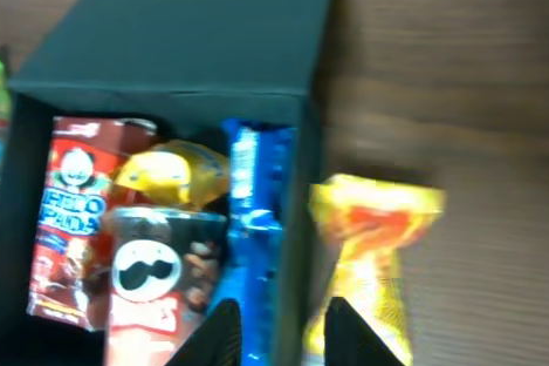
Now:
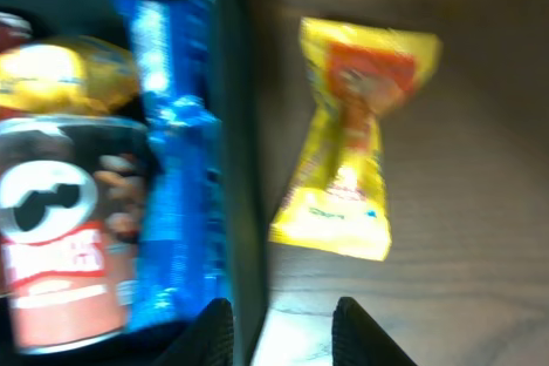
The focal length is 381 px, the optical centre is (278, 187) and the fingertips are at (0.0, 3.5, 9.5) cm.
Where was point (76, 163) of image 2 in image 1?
[173, 247]
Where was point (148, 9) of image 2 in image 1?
[246, 135]
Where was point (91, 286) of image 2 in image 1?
[164, 342]
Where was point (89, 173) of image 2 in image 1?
[180, 255]
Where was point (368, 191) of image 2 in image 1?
[386, 317]
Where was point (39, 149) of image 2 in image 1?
[151, 232]
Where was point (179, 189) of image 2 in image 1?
[244, 281]
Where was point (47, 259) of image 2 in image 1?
[138, 315]
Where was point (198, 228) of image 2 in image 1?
[254, 315]
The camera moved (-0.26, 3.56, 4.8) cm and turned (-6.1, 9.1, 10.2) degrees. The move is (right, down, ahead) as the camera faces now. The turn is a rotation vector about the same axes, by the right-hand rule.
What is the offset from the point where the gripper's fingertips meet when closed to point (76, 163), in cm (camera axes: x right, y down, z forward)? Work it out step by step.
In image 1: (173, 247)
Lens distortion: small
Corrected for the turn = (173, 247) rotated by (6.1, -9.1, -10.2) degrees = (116, 232)
Shift in y = 232 - 163 = 69 px
Pixels from centre = 232 - 187 = 45 px
Depth = (focal length · move down - pixels from centre · move ahead) / shift = (381 · 3.56 - 45 · 4.8) / 69 = (1356.36 - 216) / 69 = 1140.36 / 69 = 16.5 cm
Right of the camera = (x - centre x) · depth / focal length = (76 - 278) · 16.5 / 381 = -8.7 cm
Down from the camera = (y - centre y) · depth / focal length = (163 - 187) · 16.5 / 381 = -1.0 cm
Offset = (right, down, depth) - fingertips = (-8.7, -1.0, 16.5) - (0.0, 3.5, 9.5) = (-8.7, -4.5, 7.0) cm
If I closed now, would that point be between the fingertips? no
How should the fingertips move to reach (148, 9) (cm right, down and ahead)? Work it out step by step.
In image 1: (246, 135)
Lens distortion: small
Corrected for the turn = (246, 135) rotated by (6.1, -9.1, -10.2) degrees = (170, 103)
Shift in y = 103 - 9 = 94 px
Pixels from centre = 103 - 187 = -84 px
Depth = (focal length · move down - pixels from centre · move ahead) / shift = (381 · 3.56 - (-84) · 4.8) / 94 = (1356.36 - (-403.2)) / 94 = 1759.56 / 94 = 18.7 cm
Right of the camera = (x - centre x) · depth / focal length = (148 - 278) · 18.7 / 381 = -6.4 cm
Down from the camera = (y - centre y) · depth / focal length = (9 - 187) · 18.7 / 381 = -8.7 cm
Offset = (right, down, depth) - fingertips = (-6.4, -8.7, 18.7) - (0.0, 3.5, 9.5) = (-6.4, -12.2, 9.2) cm
If I closed now, would that point be between the fingertips? no
